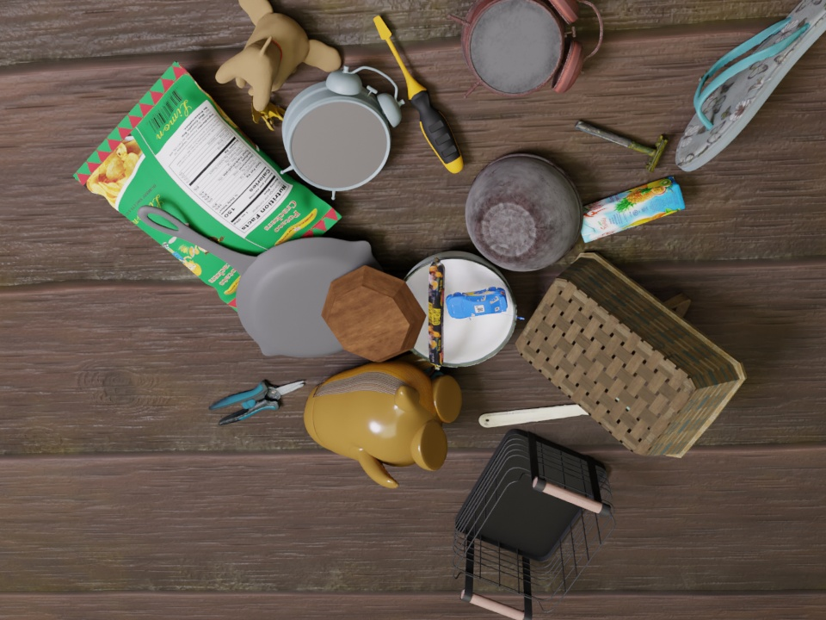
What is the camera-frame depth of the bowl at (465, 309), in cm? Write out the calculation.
Opposite edges: (460, 251), (460, 367)
True span across the line of sight: about 14.8 cm
Apparent span = 367 - 251 = 116 px
Focal length: about 790 px
Depth = focal length * true span / apparent span = 790 * 14.8 / 116 = 100.8 cm
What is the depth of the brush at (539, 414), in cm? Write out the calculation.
Opposite edges: (478, 421), (585, 410)
True span across the line of sight: about 15.1 cm
Apparent span = sqrt((585 - 478)^2 + (421 - 410)^2) = 108 px
Depth = focal length * true span / apparent span = 790 * 15.1 / 108 = 110.5 cm
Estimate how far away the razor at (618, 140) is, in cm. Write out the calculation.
Opposite edges: (577, 120), (655, 167)
True span across the line of sight: about 10.6 cm
Apparent span = sqrt((655 - 577)^2 + (167 - 120)^2) = 91 px
Depth = focal length * true span / apparent span = 790 * 10.6 / 91 = 92.0 cm
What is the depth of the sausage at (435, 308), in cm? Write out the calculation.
Opposite edges: (436, 259), (435, 367)
True span across the line of sight: about 13.2 cm
Apparent span = sqrt((436 - 435)^2 + (367 - 259)^2) = 108 px
Depth = focal length * true span / apparent span = 790 * 13.2 / 108 = 96.6 cm
